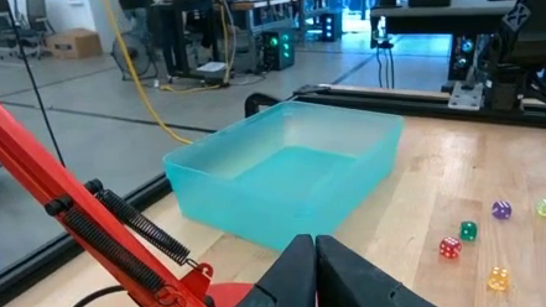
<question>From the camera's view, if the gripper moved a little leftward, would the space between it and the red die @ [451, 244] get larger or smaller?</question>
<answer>Larger.</answer>
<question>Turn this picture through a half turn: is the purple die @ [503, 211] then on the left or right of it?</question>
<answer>Left.</answer>
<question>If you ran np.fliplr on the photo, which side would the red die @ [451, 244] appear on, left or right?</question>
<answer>Left.</answer>
